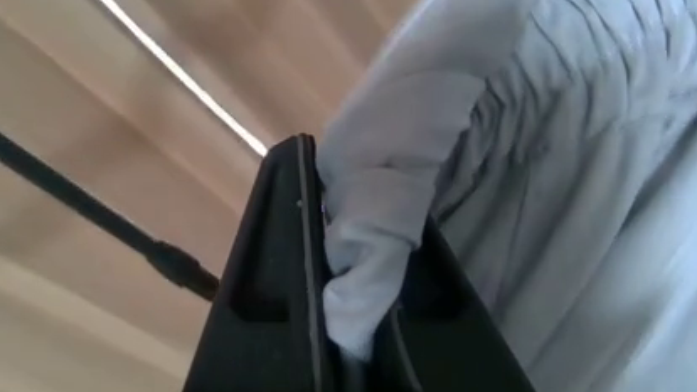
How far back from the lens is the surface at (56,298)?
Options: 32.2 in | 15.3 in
32.2 in
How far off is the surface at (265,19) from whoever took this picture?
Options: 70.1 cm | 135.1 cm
70.1 cm
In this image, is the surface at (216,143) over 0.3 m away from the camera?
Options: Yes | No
Yes
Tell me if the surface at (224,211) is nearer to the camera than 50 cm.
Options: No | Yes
No
